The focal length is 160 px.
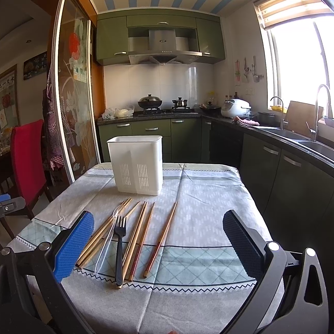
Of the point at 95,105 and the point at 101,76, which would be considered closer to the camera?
the point at 95,105

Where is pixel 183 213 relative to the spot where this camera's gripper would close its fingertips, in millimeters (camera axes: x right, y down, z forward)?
(48, 73, 239)

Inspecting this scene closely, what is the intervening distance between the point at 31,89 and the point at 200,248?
3.199 metres

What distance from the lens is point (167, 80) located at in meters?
2.150

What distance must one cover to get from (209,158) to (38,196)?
183.3cm

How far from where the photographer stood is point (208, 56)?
1723mm

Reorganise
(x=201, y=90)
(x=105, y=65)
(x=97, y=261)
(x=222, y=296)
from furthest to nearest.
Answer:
(x=201, y=90)
(x=105, y=65)
(x=97, y=261)
(x=222, y=296)

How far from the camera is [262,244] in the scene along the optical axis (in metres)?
0.069

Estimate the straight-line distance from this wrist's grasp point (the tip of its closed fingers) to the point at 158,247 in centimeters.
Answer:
18.4

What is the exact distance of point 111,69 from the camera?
1.945 metres

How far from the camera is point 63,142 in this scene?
89.5 cm

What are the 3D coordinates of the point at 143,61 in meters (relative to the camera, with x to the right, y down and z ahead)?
(-0.311, -1.512, 1.872)

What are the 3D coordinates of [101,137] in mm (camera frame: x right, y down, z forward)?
(-790, -363, 1797)

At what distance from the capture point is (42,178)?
3.569 ft

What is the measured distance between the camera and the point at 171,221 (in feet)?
1.130

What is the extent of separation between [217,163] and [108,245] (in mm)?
1504

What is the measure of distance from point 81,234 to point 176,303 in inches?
7.58

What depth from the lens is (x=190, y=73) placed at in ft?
7.083

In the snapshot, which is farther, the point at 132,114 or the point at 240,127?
the point at 132,114

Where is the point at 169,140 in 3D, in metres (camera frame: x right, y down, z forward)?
(0.038, -0.331, 1.958)

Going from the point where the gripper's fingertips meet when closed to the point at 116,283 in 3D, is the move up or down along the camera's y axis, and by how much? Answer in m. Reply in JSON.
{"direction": "down", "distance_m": 0.144}

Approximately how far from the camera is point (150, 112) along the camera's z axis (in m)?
2.016

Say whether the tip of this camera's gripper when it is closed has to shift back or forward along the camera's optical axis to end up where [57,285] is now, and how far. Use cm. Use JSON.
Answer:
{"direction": "back", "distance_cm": 9.0}

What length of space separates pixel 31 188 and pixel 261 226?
1387mm

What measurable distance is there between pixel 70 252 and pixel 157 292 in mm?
192

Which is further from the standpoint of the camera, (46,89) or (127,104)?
(127,104)

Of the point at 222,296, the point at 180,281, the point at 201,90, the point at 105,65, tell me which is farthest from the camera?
the point at 201,90
